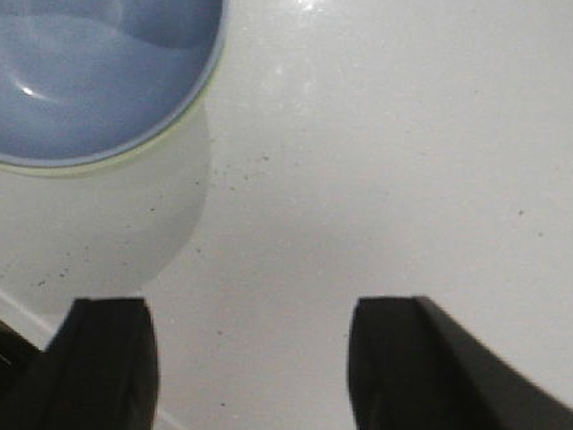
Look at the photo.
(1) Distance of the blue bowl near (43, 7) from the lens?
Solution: The camera is 29.7 centimeters from the blue bowl near (43, 7).
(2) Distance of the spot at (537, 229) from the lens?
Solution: The camera is 31.6 centimeters from the spot at (537, 229).
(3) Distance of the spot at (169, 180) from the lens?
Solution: The camera is 30.2 centimeters from the spot at (169, 180).
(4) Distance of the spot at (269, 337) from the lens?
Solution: The camera is 29.2 centimeters from the spot at (269, 337).
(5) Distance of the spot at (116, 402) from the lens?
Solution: The camera is 8.6 centimeters from the spot at (116, 402).
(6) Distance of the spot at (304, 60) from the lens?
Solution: The camera is 32.2 centimeters from the spot at (304, 60).
